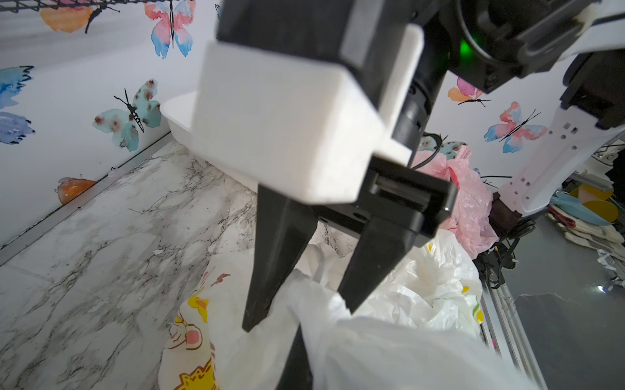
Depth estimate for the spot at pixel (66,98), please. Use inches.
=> Somewhere near 12.6 in.
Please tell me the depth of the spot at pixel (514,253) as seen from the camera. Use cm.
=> About 55.1 cm from the camera.
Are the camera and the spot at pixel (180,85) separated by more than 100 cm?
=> no
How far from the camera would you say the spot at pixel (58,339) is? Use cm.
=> Close to 24.5 cm.
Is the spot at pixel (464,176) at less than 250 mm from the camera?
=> no
